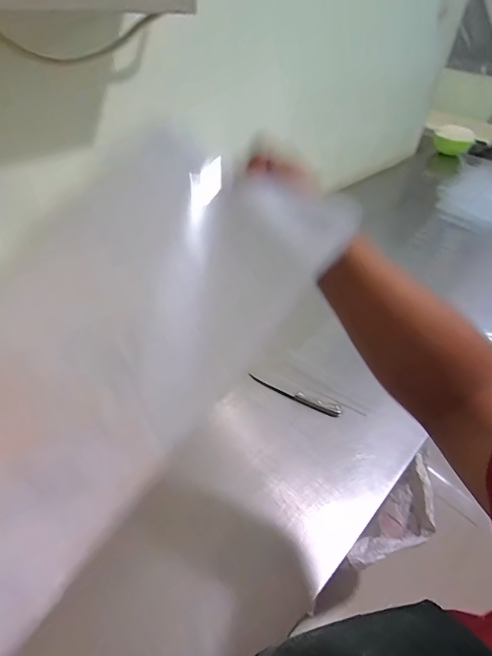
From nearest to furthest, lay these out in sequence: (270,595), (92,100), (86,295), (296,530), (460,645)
1. (460,645)
2. (270,595)
3. (296,530)
4. (92,100)
5. (86,295)

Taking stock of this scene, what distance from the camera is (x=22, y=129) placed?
67.6 cm

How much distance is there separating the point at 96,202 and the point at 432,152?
68.51 inches

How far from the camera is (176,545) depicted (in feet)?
1.858

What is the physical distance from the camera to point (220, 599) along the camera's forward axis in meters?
0.535

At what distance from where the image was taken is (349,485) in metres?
0.664

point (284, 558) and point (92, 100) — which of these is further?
point (92, 100)

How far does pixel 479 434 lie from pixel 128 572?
48.3 centimetres

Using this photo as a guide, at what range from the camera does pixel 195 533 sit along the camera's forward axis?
0.585 m

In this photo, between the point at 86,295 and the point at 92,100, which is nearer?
the point at 92,100

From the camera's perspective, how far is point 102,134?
713 mm

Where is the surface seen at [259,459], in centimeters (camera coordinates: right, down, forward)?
(2.4, 23.7, 68.4)

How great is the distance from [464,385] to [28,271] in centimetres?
79.2

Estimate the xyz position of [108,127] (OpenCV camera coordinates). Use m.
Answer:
(-0.257, -0.374, 0.709)

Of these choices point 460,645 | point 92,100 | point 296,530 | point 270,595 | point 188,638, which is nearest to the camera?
point 460,645

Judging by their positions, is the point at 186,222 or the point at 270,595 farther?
the point at 186,222

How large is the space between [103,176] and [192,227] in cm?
19.4

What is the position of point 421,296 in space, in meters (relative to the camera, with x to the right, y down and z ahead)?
(0.165, -0.030, 0.357)

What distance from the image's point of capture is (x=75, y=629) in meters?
0.476

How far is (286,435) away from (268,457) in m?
0.059

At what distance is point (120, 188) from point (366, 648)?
774 mm

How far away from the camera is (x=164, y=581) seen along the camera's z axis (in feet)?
1.745

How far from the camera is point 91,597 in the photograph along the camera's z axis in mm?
500
